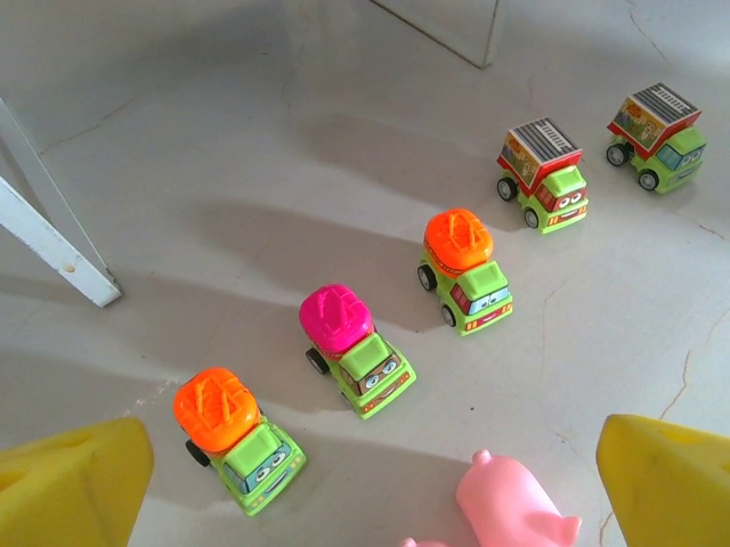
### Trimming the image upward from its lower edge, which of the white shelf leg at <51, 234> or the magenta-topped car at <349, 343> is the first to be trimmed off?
the magenta-topped car

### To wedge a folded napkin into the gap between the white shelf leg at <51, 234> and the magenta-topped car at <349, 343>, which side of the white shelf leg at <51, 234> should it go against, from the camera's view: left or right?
right

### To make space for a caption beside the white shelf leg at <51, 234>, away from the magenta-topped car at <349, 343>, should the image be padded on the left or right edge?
left

